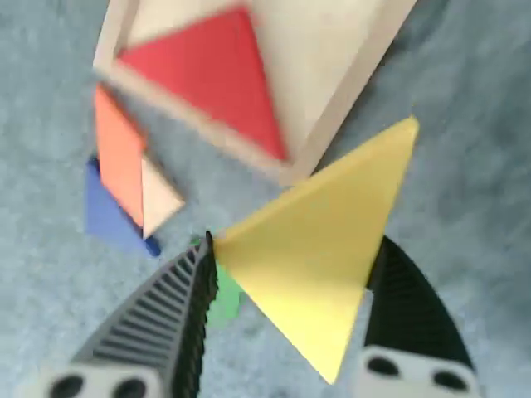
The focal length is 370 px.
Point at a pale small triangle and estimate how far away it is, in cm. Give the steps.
Location: (162, 195)
Opposite edges: (142, 195), (177, 194)
Size in pixels = √((177 - 142)² + (195 - 194)²) = 35 px
Physical size ≈ 2.0 cm
Distance = focal length · physical size / size in pixels = 370 · 2.0 / 35 = 21.1 cm
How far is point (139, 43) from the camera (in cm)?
18.2
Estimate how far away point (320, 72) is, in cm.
16.5
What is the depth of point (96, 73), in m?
0.196
